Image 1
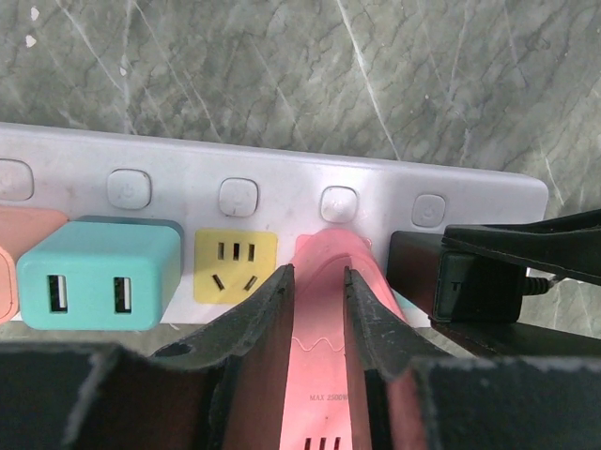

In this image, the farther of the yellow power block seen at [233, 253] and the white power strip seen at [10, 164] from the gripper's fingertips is the white power strip.
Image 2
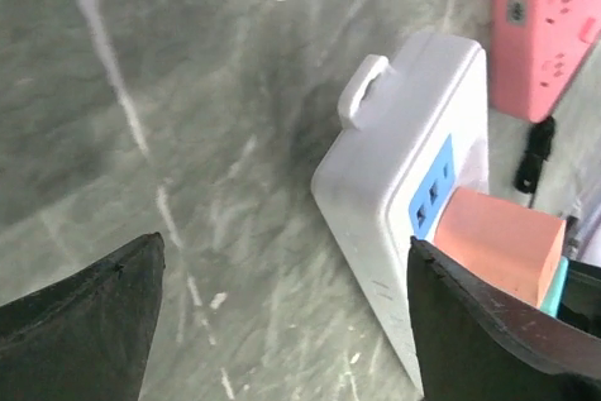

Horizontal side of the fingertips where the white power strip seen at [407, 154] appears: right
